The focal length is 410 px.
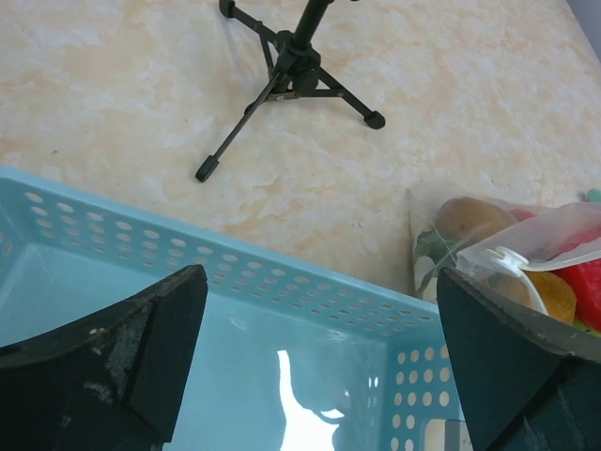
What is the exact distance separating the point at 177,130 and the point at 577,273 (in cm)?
32.2

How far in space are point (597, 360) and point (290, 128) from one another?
0.337 metres

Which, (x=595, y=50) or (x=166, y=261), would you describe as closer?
(x=166, y=261)

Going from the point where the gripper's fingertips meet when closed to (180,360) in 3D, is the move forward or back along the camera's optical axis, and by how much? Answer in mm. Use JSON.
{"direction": "back", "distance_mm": 23}

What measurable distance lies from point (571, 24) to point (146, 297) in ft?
2.814

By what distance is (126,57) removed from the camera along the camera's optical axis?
343 millimetres

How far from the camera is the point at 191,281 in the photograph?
13.4 cm

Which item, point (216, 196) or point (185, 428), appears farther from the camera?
point (216, 196)

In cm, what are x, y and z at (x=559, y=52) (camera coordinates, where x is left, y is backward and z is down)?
(-41.6, -62.9, -27.9)

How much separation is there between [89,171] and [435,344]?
273 millimetres

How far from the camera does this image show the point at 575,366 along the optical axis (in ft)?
0.217

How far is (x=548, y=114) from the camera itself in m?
0.547

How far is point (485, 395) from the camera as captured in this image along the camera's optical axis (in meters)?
0.103

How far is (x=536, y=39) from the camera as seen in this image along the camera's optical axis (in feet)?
2.024

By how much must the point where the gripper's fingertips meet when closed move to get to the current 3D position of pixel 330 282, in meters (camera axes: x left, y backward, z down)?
(-0.011, -0.092, 0.014)

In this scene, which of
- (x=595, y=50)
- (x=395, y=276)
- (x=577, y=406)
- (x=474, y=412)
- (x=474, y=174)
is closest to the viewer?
(x=577, y=406)

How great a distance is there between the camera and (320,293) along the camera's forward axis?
0.260m

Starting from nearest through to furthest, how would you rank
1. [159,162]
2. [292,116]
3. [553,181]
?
1. [159,162]
2. [292,116]
3. [553,181]

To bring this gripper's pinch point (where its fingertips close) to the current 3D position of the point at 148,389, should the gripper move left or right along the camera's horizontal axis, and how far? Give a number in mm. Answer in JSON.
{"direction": "left", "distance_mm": 45}

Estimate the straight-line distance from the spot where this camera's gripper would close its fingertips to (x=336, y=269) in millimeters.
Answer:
191

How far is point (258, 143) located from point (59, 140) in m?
0.150

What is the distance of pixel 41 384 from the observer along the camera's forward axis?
65 mm

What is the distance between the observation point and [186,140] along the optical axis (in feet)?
1.095

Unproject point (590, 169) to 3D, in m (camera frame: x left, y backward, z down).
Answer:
(-0.397, -0.534, -0.076)

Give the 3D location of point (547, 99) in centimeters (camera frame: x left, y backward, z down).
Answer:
(-35.2, -56.0, -18.0)

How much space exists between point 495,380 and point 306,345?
0.217 metres

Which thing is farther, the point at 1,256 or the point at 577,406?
the point at 1,256
